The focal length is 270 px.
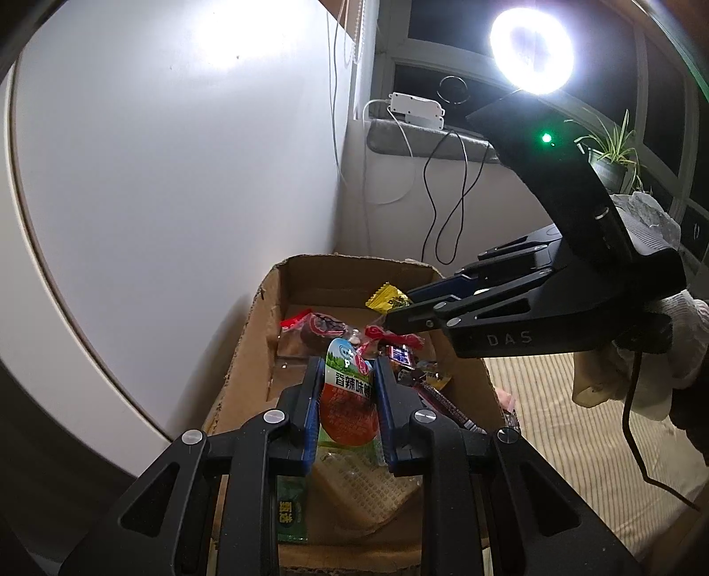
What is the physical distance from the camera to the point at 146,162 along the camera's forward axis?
4.01 inches

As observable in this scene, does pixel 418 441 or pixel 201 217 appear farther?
pixel 201 217

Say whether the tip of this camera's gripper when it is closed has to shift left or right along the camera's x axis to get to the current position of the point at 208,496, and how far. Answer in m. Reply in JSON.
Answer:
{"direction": "left", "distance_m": 0.039}

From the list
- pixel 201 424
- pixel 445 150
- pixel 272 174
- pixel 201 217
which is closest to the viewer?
pixel 201 217

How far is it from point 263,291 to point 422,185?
1.644 feet

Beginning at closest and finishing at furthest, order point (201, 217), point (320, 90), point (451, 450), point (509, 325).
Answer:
point (451, 450) → point (509, 325) → point (201, 217) → point (320, 90)

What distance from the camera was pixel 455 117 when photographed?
1451 millimetres

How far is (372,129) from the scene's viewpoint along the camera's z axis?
1.726 ft

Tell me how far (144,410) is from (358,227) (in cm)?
62.5

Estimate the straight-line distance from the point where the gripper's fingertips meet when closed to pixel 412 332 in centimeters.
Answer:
5.5

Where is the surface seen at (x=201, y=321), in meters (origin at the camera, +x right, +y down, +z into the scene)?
(-0.115, 0.021, 0.190)

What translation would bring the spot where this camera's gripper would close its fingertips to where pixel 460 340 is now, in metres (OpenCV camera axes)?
(0.048, -0.015, -0.022)

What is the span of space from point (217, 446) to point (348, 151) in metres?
0.625

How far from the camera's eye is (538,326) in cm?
8.2

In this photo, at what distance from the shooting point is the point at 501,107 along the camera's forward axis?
2.69 inches

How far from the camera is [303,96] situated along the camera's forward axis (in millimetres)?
276

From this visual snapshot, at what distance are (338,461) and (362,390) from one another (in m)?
0.068

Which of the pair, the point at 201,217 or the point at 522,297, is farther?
the point at 201,217

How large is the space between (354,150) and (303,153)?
0.911 feet

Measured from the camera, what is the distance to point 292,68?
0.724ft

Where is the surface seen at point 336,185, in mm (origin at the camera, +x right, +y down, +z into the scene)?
(-29, -238, 565)

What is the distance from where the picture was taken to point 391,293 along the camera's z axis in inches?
7.79

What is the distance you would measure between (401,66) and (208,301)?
139.6cm

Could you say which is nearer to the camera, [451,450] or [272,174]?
[451,450]

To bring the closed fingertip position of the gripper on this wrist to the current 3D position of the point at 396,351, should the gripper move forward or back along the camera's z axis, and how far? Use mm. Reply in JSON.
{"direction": "forward", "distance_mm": 93}

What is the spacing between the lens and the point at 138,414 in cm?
11.4

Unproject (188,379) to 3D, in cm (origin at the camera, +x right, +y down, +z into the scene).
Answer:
(-12.3, 6.5, 17.6)
